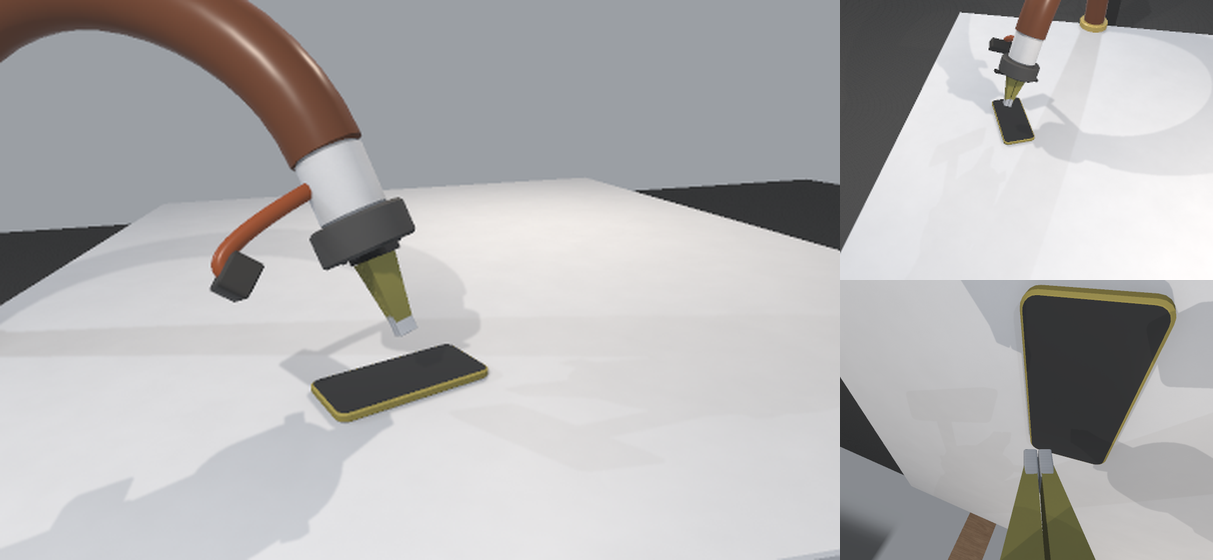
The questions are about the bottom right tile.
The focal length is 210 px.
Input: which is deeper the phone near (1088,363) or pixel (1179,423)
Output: Pixel (1179,423).
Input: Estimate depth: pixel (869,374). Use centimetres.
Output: 22.8 centimetres.
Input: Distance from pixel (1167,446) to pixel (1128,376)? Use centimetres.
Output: 8.0 centimetres.
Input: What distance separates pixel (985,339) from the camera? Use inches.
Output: 5.6 inches.
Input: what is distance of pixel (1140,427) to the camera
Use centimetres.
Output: 15.6 centimetres.
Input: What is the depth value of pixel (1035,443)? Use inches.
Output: 8.2 inches.
